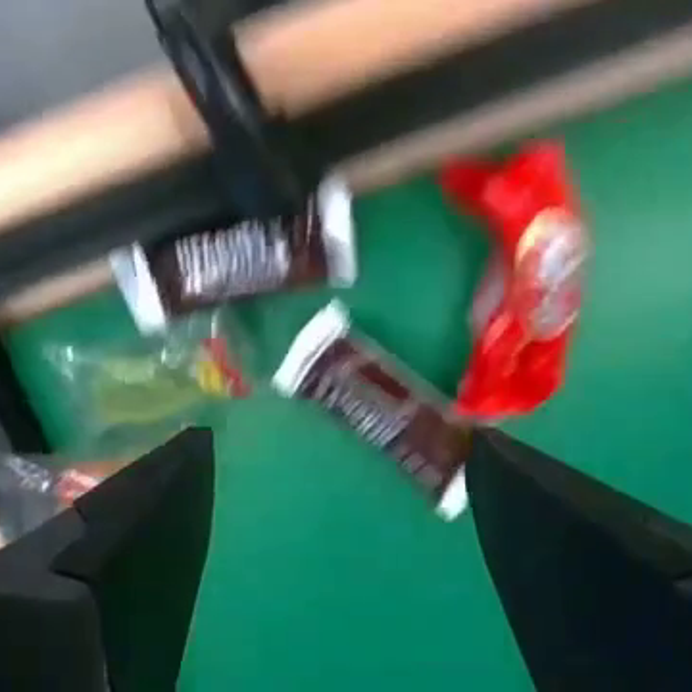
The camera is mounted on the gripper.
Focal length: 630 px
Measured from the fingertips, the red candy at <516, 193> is 0.10 meters away.
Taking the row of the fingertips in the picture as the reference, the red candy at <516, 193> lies above it.
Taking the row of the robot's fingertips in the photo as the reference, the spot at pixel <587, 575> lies below it.
